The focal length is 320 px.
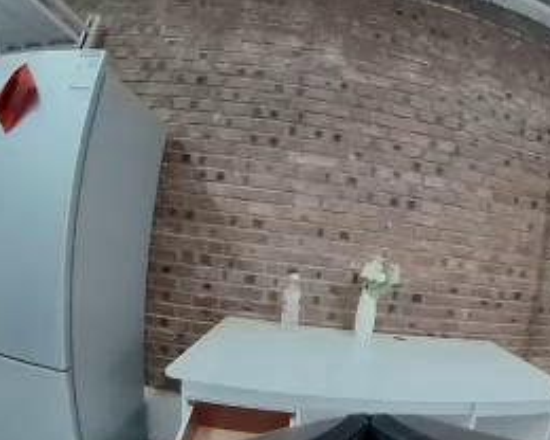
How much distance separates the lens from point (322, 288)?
1.309m

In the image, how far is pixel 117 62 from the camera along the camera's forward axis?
1.463 meters

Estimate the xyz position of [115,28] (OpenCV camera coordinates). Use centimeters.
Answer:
(-81.1, -92.8, 148.1)

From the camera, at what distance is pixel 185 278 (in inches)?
53.65

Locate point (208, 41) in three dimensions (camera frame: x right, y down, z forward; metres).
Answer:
(-0.329, -0.809, 1.432)

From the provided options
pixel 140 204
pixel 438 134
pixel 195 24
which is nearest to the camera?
pixel 140 204

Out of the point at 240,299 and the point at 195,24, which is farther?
the point at 195,24

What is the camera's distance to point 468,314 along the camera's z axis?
123.9cm

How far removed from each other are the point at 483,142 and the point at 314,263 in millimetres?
983

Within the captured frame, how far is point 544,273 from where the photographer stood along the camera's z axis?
121.6cm

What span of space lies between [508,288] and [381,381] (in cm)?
94.7

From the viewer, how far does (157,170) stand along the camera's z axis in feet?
4.324

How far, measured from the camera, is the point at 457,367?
88.2 cm

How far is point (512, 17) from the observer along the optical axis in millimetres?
1328

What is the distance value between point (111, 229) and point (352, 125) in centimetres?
100.1

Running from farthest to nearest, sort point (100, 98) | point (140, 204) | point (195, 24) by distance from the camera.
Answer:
point (195, 24)
point (140, 204)
point (100, 98)

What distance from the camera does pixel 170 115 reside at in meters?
1.418

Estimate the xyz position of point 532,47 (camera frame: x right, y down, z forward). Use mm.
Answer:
(1325, -1019, 1307)

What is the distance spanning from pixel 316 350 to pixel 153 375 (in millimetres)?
805

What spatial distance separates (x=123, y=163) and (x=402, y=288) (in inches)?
45.67

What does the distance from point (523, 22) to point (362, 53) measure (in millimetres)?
1014

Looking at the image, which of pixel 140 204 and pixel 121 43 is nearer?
pixel 140 204

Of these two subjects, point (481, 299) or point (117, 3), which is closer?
point (481, 299)
